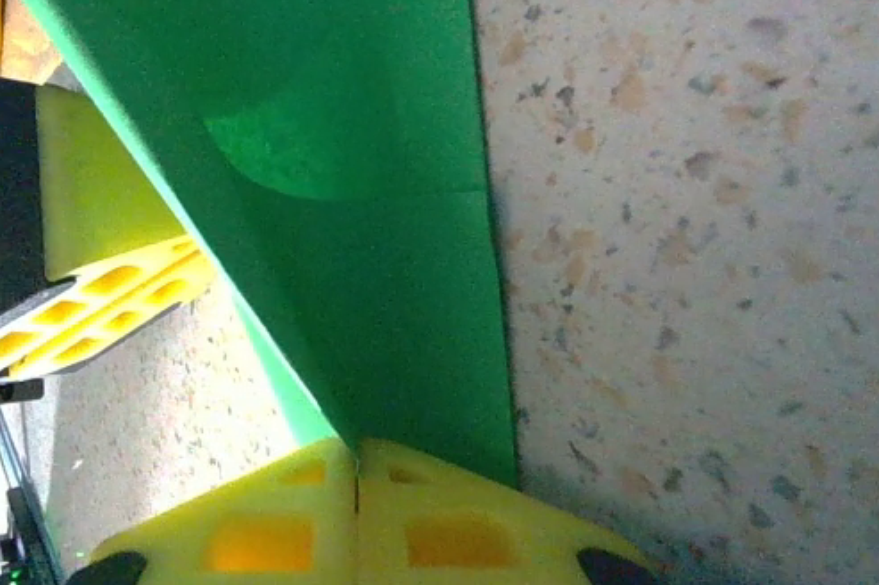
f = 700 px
Ignoring left-right and up-down, how far ahead of the fingers along the gripper's axis is the paper at (312, 16)? Use centimeters.
The paper at (312, 16) is 3.3 centimetres ahead.
Figure out if the end effector must move up or down in its own image frame to point at the paper at (312, 16).
Shift up.
